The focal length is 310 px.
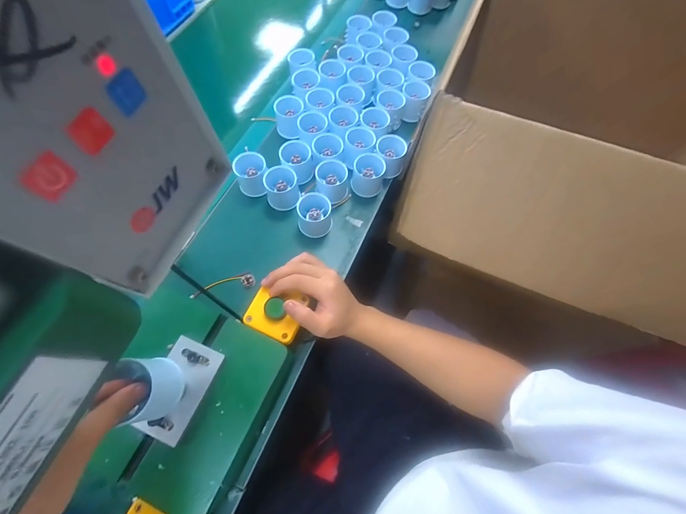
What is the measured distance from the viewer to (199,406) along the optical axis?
33.6 centimetres

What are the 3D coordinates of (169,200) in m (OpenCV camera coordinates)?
(-0.081, -0.027, 0.142)

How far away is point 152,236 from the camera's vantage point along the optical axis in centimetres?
14.1

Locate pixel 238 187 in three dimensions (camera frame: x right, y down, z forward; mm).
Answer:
(-182, -120, 529)

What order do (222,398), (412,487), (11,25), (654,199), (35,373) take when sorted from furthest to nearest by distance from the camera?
1. (654,199)
2. (412,487)
3. (222,398)
4. (35,373)
5. (11,25)

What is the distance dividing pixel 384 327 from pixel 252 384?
0.595 ft

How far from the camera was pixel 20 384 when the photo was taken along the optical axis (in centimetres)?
9.2

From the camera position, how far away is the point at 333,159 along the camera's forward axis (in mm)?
503

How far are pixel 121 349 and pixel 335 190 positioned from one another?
1.387 ft

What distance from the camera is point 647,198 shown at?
492mm

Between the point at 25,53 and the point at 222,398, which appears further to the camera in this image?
the point at 222,398

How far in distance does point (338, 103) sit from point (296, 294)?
38.4 centimetres

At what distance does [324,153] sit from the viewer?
0.530 m

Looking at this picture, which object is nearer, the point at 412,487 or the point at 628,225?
the point at 412,487

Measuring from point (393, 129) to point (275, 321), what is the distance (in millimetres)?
433

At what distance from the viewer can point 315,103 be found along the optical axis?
1.844 feet

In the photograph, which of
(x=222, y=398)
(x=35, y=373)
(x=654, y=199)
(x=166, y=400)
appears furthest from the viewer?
(x=654, y=199)

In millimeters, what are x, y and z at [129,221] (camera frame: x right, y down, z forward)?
(-88, -15, 127)

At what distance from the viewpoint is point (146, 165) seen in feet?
0.408

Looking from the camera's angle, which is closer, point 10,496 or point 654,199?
point 10,496

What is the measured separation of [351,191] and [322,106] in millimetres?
172

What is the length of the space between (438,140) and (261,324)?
0.343 metres

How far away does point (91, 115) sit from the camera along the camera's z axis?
9.7 centimetres
